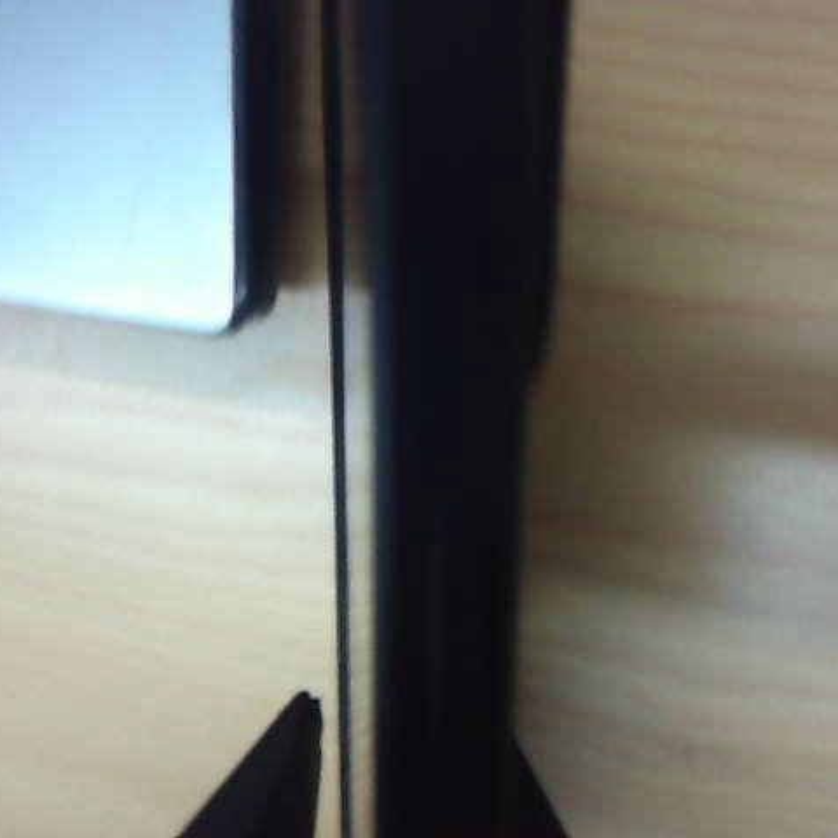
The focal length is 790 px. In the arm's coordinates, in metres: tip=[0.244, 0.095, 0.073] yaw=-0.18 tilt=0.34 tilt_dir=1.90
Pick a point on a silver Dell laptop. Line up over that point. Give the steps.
Silver Dell laptop: at (96, 147)
Spot straight below the gripper: (468, 572)
Offset right in the picture ≈ -0.046 m
Offset up in the picture ≈ 0.067 m
Picture right, in the arm's axes = (cos(yaw), sin(yaw)) = (cos(-0.18), sin(-0.18)) = (0.984, -0.179)
Picture up, in the arm's axes = (-sin(yaw), cos(yaw)) = (0.179, 0.984)
Move = offset right × picture right + offset up × picture up = -0.046 × (0.984, -0.179) + 0.067 × (0.179, 0.984) = (-0.033, 0.074) m
New position = tip + move = (0.244, 0.095) + (-0.033, 0.074) = (0.211, 0.169) m
Length of the move = √((-0.033)² + 0.074²) = 0.081 m
Already lined up (within 0.02 m)? 0.081 ≥ 0.02, so no
